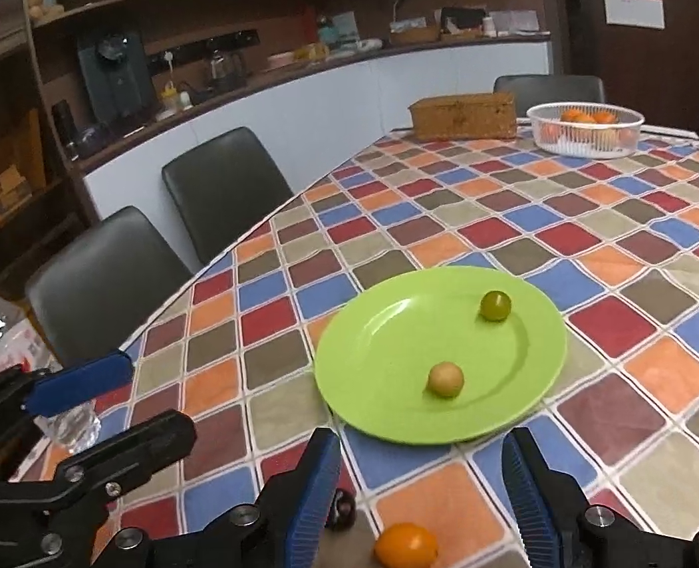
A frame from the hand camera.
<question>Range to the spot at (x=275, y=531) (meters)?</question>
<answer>0.076 meters</answer>
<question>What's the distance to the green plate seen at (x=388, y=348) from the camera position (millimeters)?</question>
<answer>375 millimeters</answer>
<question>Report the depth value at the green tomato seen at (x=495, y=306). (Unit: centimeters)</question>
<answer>35.4 centimeters</answer>
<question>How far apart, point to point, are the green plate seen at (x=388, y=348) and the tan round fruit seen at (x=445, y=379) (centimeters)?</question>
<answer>8.7 centimeters</answer>
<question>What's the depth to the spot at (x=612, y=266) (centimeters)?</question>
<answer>39.2 centimeters</answer>
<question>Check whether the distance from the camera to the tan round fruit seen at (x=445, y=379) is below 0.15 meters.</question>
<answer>no</answer>
